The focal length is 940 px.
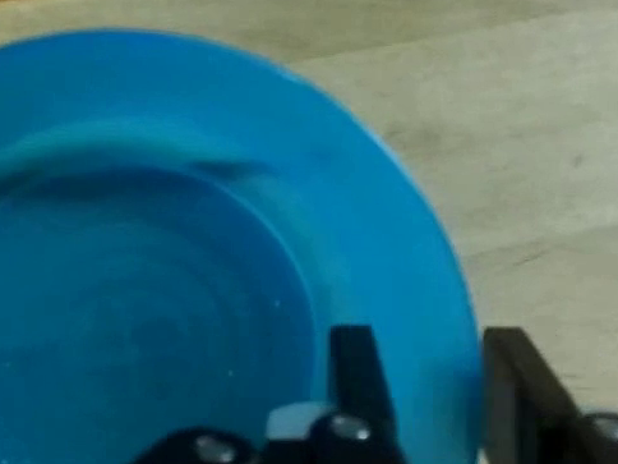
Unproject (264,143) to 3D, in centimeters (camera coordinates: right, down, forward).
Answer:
(-0.8, -1.6, 17.4)

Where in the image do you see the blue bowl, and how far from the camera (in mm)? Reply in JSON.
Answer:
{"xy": [123, 258], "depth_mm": 192}

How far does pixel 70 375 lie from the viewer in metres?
0.191

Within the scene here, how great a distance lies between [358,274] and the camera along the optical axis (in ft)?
0.598

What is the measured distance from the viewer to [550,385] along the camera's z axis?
0.475 feet

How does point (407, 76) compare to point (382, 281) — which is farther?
point (407, 76)

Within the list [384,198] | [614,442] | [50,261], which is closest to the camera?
[614,442]

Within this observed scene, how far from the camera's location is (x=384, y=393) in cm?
14.2

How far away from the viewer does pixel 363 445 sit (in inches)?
4.84

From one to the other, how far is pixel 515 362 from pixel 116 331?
8.3cm

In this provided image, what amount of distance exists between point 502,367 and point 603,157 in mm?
70

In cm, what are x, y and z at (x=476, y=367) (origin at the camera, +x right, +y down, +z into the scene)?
(3.0, 2.4, 16.6)

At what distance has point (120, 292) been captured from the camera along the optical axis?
0.630 ft

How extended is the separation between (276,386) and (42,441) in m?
0.050

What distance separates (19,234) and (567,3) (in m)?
0.124

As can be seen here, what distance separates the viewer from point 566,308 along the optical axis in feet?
0.683

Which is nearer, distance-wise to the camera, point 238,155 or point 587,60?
point 238,155

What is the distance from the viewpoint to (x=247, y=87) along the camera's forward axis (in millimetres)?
158
